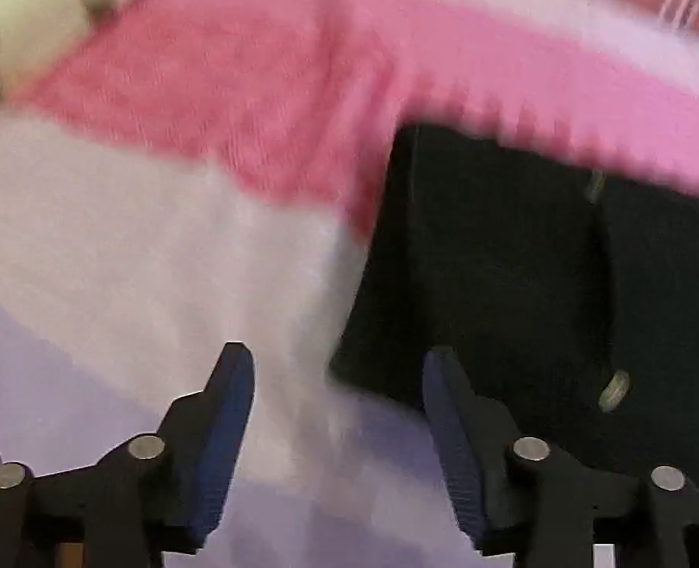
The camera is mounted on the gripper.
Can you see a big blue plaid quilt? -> no
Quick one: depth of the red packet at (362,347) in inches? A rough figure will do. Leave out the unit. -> no red packet in this image
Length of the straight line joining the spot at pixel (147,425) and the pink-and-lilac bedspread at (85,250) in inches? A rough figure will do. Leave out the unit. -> 4
